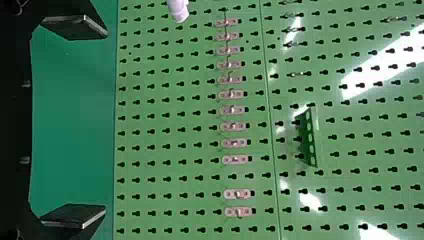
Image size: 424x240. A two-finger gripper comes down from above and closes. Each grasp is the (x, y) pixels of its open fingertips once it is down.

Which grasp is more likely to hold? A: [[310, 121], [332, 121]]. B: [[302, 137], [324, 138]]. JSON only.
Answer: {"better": "B", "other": "finger_hits_object"}

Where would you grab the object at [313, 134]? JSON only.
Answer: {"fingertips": [[301, 137], [324, 136]]}

